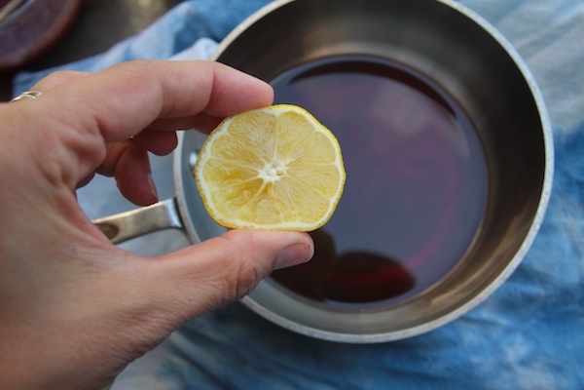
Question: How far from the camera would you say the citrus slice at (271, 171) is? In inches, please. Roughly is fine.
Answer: 10 in, roughly.

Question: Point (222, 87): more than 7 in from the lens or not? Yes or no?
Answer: yes

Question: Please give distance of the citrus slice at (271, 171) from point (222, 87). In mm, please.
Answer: Around 38 mm, point to point.

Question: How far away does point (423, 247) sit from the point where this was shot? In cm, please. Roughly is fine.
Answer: 32 cm from the camera.

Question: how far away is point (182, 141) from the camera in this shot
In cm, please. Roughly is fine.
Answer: Close to 29 cm.

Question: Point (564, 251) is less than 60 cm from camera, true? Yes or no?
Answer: yes

